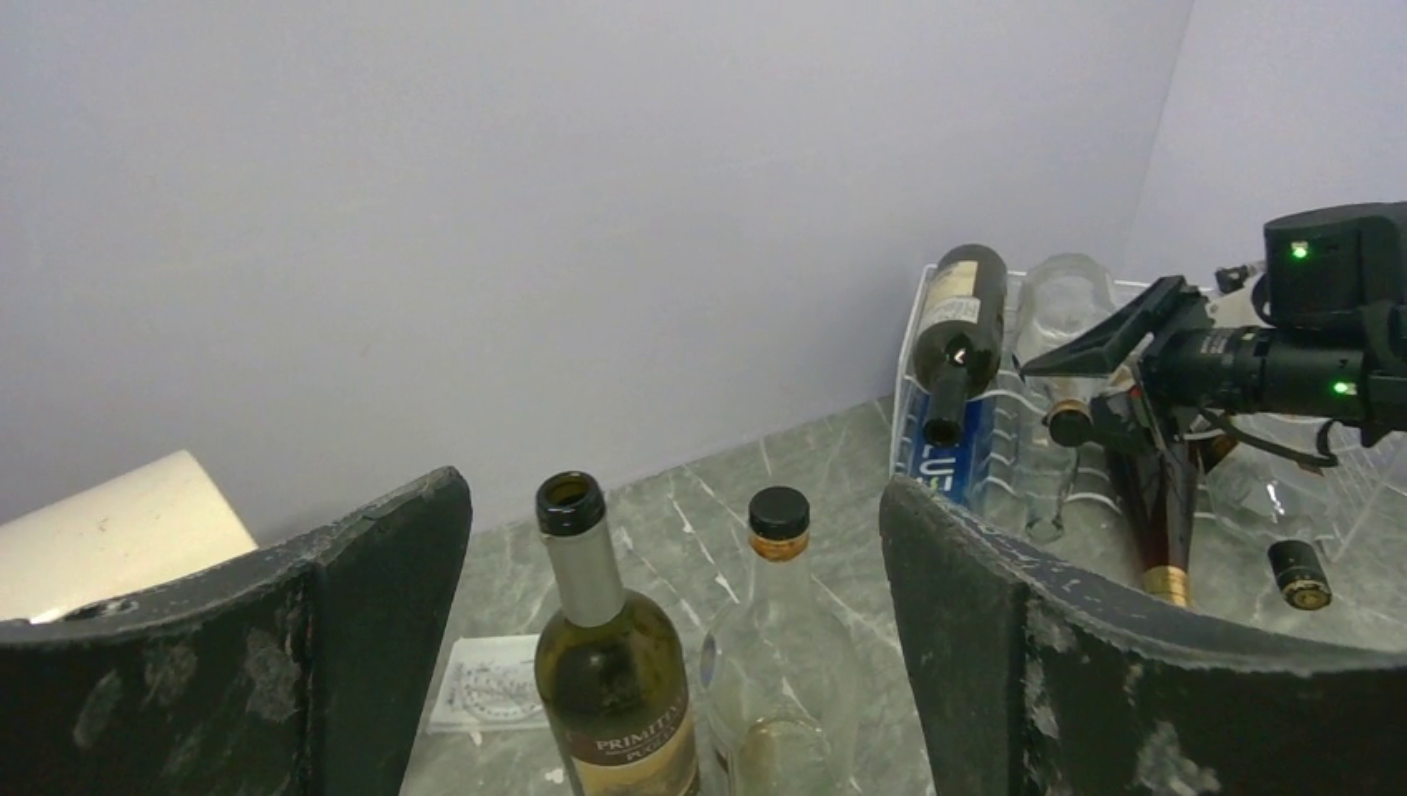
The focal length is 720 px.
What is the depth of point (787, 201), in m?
0.669
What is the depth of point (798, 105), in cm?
62.8
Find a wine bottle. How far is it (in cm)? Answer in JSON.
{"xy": [608, 667], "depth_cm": 33.0}
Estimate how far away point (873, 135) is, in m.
0.672
